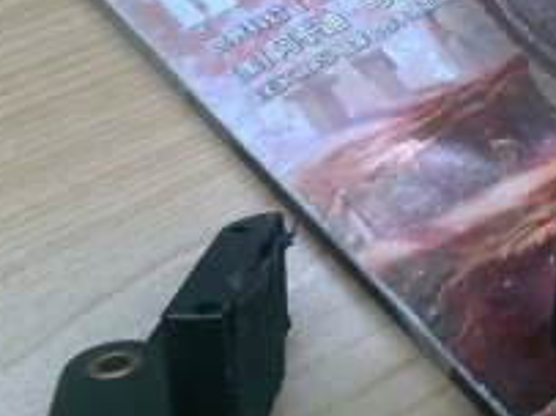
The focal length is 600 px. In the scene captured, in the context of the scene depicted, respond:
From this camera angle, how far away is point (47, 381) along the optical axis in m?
0.10

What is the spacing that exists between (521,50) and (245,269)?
0.335ft

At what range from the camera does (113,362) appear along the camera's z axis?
6.9cm

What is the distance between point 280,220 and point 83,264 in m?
0.04

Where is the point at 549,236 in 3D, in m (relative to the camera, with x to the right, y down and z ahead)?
(0.055, 0.006, 0.114)

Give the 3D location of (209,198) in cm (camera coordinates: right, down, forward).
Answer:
(-1.3, -0.2, 12.4)

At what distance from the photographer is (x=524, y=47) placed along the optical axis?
0.467ft

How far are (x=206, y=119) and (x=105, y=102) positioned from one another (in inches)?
0.88

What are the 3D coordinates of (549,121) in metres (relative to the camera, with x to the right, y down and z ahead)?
(0.063, -0.020, 0.130)

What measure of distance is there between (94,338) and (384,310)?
5.2 cm

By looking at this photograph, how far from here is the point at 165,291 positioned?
113 millimetres

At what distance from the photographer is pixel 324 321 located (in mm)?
110

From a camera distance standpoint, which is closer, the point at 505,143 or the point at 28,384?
the point at 28,384

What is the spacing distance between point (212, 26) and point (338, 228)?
61 millimetres

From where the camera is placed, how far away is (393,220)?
0.389 ft

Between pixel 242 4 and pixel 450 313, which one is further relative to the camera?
pixel 242 4

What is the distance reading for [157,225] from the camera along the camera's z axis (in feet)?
0.40

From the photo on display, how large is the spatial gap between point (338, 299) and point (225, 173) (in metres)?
0.04

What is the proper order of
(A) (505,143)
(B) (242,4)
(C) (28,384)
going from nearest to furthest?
(C) (28,384) → (A) (505,143) → (B) (242,4)

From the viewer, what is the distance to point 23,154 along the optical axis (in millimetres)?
129

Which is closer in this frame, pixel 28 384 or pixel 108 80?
pixel 28 384

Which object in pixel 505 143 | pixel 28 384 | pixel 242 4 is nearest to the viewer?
pixel 28 384

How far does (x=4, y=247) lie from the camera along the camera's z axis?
0.12 metres
